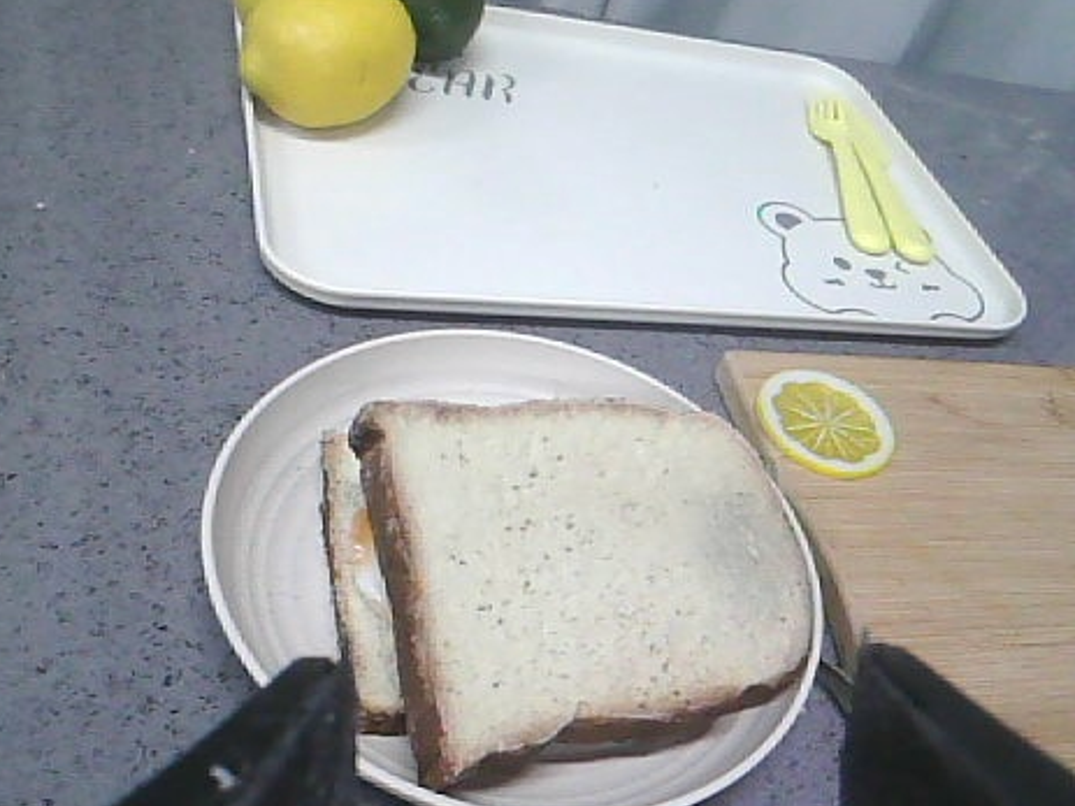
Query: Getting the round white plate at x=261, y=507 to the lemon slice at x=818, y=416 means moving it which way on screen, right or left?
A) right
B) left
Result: A
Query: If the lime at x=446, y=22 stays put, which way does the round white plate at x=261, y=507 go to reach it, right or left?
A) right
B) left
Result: A
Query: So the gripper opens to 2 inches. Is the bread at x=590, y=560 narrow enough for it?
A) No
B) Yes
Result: A
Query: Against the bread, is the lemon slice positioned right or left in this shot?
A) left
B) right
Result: B
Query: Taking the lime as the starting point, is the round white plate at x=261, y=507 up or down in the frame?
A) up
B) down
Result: B
